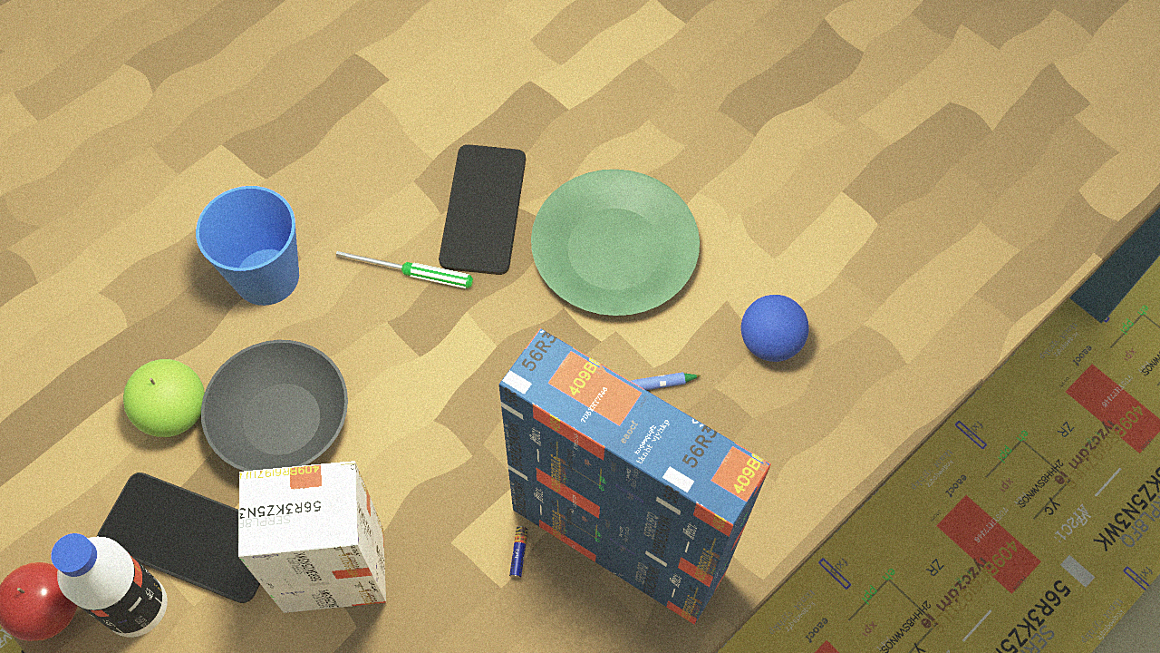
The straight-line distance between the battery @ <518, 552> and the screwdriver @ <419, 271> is 296 millimetres.
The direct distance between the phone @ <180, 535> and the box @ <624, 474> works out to 454 millimetres.
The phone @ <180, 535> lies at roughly 1130 millimetres from the camera.
